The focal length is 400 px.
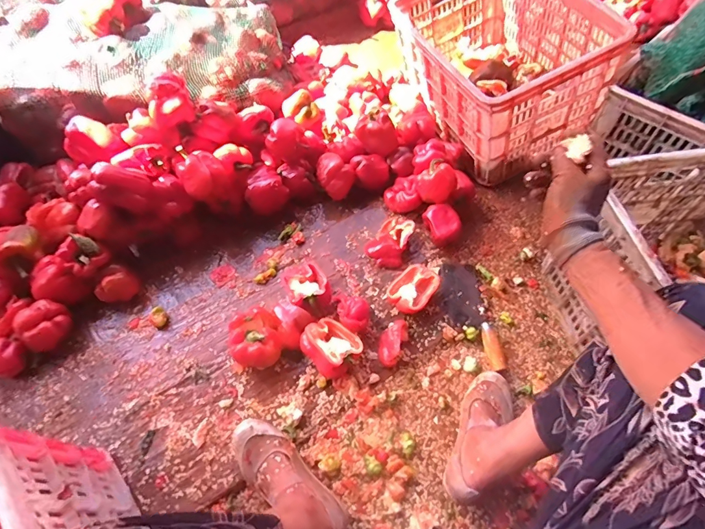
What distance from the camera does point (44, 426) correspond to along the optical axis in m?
0.755

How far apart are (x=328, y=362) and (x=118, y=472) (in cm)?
40.2

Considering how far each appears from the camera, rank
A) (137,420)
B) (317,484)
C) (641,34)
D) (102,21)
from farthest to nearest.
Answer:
(641,34) > (102,21) > (137,420) > (317,484)

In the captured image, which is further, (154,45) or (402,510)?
(154,45)

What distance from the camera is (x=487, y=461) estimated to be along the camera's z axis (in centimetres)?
59.8

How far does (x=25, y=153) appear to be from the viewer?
3.811ft

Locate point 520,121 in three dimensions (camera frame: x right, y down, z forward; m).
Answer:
(0.395, -0.335, 0.951)

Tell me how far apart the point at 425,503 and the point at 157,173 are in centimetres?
85.5

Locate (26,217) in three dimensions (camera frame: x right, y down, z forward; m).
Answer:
(-0.776, -0.112, 0.964)

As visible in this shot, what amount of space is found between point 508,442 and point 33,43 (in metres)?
1.277

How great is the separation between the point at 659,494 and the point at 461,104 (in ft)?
2.777

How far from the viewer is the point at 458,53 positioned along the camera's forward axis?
1.232 m

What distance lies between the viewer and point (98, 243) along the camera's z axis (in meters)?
0.852

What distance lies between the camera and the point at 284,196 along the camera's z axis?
999 millimetres

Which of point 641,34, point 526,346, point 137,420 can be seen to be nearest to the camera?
point 137,420

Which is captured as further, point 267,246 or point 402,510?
point 267,246

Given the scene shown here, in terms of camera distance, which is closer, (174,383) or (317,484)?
(317,484)

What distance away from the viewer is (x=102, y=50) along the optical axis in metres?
0.937

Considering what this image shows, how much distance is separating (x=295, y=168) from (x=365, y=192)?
18.8 cm

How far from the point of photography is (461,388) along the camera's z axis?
31.48 inches

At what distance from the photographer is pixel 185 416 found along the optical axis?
759 mm

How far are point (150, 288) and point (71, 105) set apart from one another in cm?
46.7

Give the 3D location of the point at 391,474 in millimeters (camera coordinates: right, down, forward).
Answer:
(67, 362, 697)
